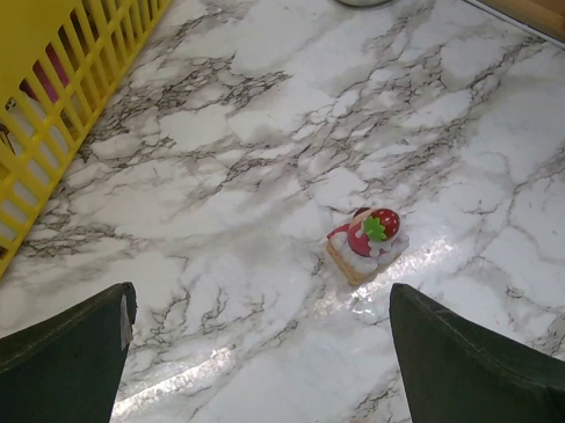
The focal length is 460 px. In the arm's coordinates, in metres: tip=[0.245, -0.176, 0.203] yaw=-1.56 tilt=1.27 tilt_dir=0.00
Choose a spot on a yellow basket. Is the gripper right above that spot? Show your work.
Yellow basket: at (23, 44)
Where the gripper would land: (259, 368)
Error right in the picture ~ -0.137 m
Error up in the picture ~ 0.160 m
Picture right, in the arm's axes = (cos(yaw), sin(yaw)) = (cos(-1.56), sin(-1.56)) = (0.011, -1.000)
Picture up, in the arm's axes = (-sin(yaw), cos(yaw)) = (1.000, 0.011)
Move = error right * picture right + error up * picture up = -0.137 * (0.011, -1.000) + 0.160 * (1.000, 0.011) = (0.158, 0.139) m
New position = tip + move = (0.245, -0.176) + (0.158, 0.139) = (0.403, -0.037) m
Distance to move = sqrt(0.158**2 + 0.139**2) = 0.210 m
Lined up (within 0.02 m)? 0.210 >= 0.02, so no
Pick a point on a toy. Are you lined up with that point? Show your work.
Toy: at (363, 247)
Where the gripper would land: (259, 368)
Error right in the picture ~ 0.069 m
Error up in the picture ~ 0.074 m
Picture right, in the arm's axes = (cos(yaw), sin(yaw)) = (cos(-1.56), sin(-1.56)) = (0.011, -1.000)
Picture up, in the arm's axes = (-sin(yaw), cos(yaw)) = (1.000, 0.011)
Move = error right * picture right + error up * picture up = 0.069 * (0.011, -1.000) + 0.074 * (1.000, 0.011) = (0.075, -0.068) m
New position = tip + move = (0.245, -0.176) + (0.075, -0.068) = (0.320, -0.244) m
Distance to move = sqrt(0.075**2 + (-0.068)**2) = 0.101 m
Lined up (within 0.02 m)? 0.101 >= 0.02, so no
